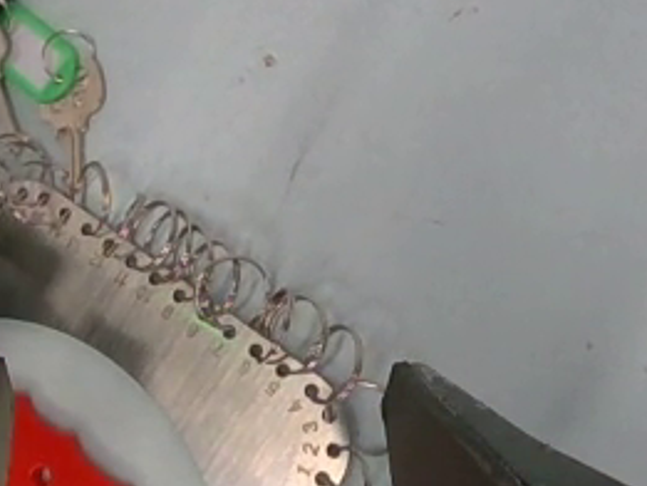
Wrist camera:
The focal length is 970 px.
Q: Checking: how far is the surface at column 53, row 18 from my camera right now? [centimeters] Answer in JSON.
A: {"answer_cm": 32.6}
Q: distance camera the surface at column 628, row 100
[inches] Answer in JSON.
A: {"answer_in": 10.6}
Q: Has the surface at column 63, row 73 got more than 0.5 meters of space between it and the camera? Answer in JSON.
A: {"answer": false}
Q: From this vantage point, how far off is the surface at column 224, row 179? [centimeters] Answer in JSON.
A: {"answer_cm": 29.6}
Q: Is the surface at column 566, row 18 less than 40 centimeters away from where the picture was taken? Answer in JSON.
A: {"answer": true}
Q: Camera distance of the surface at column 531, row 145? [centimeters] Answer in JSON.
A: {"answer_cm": 27.3}
